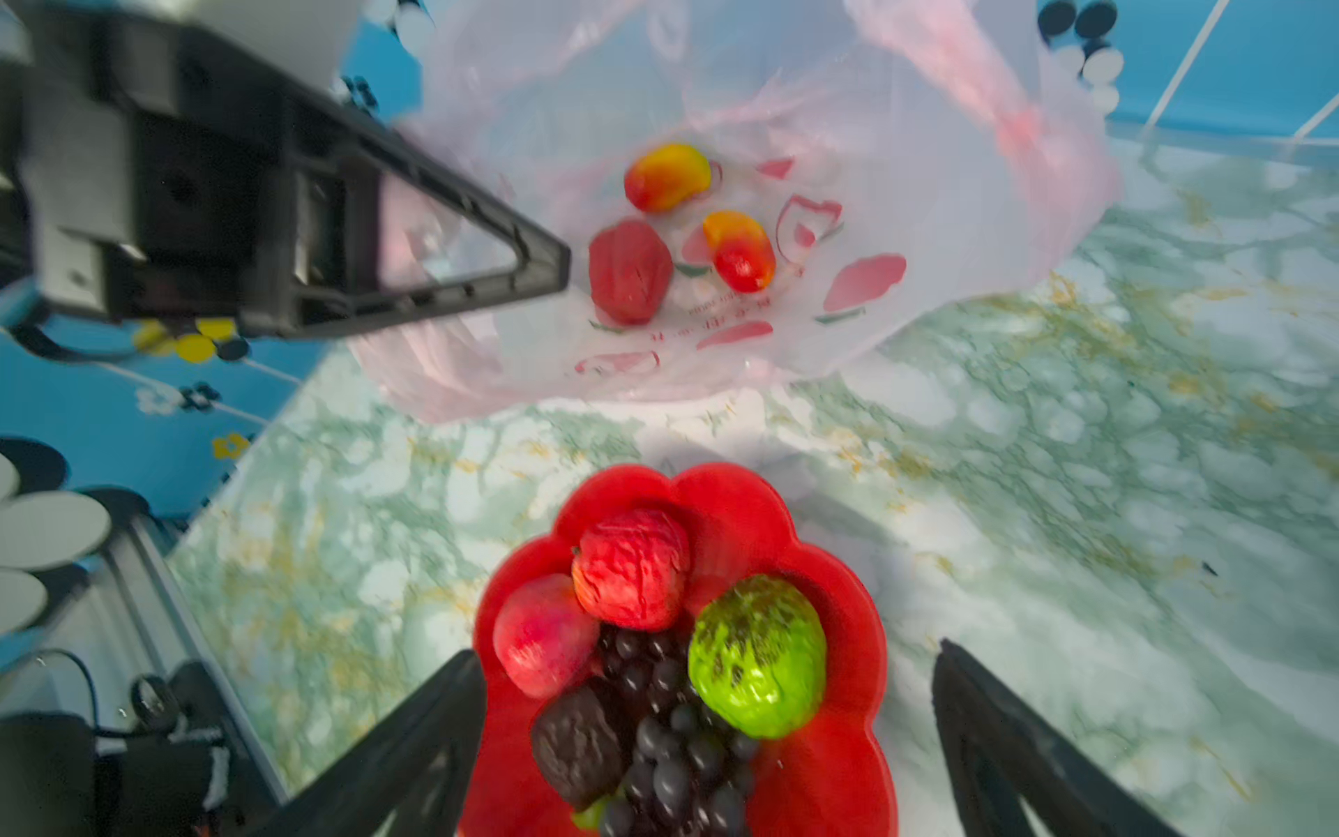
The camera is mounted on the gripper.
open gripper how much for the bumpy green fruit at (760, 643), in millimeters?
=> Maybe 69 millimeters.
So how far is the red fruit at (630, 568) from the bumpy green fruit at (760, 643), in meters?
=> approx 0.081 meters
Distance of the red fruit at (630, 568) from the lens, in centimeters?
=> It's about 26.2 centimeters away.
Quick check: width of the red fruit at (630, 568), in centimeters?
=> Approximately 6.5 centimeters.
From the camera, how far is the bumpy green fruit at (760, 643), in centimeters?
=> About 22.4 centimeters from the camera.
